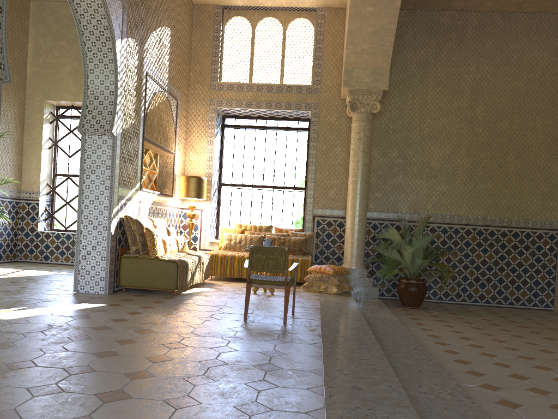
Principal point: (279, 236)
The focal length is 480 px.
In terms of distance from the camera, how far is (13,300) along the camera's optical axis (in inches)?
325

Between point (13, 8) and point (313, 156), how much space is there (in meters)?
9.67

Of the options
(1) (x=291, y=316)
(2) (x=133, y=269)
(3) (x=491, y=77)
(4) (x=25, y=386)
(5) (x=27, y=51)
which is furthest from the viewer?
(5) (x=27, y=51)

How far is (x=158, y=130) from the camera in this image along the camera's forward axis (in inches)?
468

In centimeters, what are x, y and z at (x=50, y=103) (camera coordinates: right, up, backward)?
(-711, 414, -1504)

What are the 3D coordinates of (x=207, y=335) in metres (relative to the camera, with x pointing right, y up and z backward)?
(-0.96, -1.34, -6.52)

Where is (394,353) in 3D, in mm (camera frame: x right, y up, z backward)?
(1655, -1675, -6898)

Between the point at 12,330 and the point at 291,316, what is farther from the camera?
the point at 291,316

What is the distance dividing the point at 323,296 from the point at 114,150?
18.0ft

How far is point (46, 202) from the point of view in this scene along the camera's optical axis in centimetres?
1511

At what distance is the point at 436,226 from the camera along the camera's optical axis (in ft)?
45.4

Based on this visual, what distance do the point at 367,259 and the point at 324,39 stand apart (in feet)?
21.4

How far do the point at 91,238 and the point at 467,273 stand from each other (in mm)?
10093

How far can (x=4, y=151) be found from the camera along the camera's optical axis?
13925 mm

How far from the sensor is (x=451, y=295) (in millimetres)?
13843

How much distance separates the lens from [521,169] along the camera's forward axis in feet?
44.8

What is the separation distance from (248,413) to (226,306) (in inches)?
203

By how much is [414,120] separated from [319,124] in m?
2.73

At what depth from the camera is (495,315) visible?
12.2 metres

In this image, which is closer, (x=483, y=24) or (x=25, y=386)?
(x=25, y=386)

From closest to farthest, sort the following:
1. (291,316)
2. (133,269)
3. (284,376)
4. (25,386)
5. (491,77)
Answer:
1. (25,386)
2. (284,376)
3. (291,316)
4. (133,269)
5. (491,77)

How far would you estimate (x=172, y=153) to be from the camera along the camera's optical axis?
13052 millimetres

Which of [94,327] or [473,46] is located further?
[473,46]
